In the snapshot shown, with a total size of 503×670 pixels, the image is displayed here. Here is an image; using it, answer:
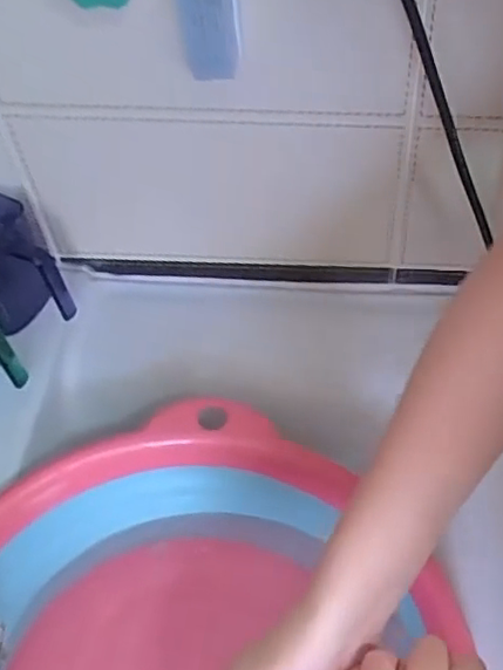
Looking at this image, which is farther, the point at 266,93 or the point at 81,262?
the point at 81,262

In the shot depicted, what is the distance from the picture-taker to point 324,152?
1.759 ft

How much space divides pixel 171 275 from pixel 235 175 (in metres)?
0.132

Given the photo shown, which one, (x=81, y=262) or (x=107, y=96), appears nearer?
(x=107, y=96)

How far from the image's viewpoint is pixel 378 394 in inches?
23.39

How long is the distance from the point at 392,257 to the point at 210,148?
184mm

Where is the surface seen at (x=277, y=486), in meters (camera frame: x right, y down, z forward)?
(0.021, 0.111, 0.525)

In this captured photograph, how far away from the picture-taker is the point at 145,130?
53.8cm

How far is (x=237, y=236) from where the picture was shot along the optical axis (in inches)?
24.24

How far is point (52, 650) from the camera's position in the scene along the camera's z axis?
0.534 m

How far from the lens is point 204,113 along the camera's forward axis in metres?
0.515

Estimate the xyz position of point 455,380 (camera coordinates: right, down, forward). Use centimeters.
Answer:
(10.3, 2.2, 34.7)

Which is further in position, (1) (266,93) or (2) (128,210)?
(2) (128,210)

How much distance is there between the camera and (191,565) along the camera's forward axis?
0.566m

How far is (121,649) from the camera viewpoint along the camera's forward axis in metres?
0.547

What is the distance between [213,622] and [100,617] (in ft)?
0.281

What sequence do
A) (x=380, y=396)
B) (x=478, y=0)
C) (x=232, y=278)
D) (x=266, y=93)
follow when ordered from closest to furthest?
1. (x=478, y=0)
2. (x=266, y=93)
3. (x=380, y=396)
4. (x=232, y=278)

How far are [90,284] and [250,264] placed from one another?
0.150 meters

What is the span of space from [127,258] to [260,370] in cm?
15.8

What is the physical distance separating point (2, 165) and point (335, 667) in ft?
1.458

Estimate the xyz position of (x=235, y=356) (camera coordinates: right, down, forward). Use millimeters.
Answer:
(-12, 18, 623)

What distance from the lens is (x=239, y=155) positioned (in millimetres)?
549

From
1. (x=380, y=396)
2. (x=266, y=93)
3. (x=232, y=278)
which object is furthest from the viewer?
(x=232, y=278)
